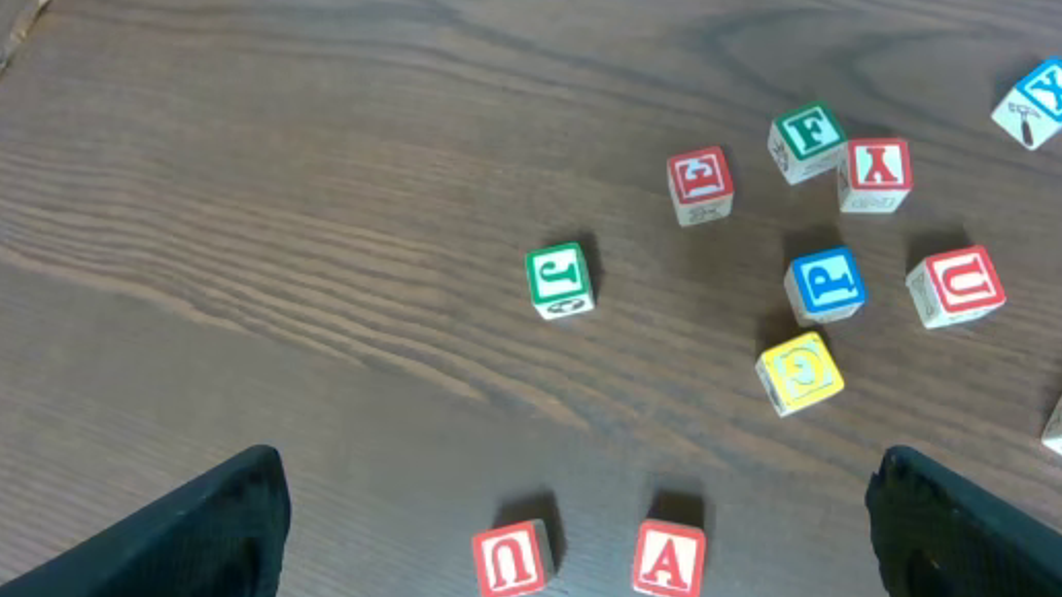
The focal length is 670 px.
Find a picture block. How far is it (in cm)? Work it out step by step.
Position in the image: (698, 169)
Opposite edges: (692, 153), (709, 219)
Size in pixels = sqrt((709 - 692)^2 + (219 - 153)^2) = 68 px
True size ≈ 3.8 cm
Distance = focal length * true size / size in pixels = 670 * 3.8 / 68 = 37.4 cm
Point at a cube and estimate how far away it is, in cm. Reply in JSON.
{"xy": [1054, 93], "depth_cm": 34.9}
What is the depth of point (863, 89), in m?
0.40
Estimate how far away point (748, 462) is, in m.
0.34
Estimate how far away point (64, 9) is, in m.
0.53
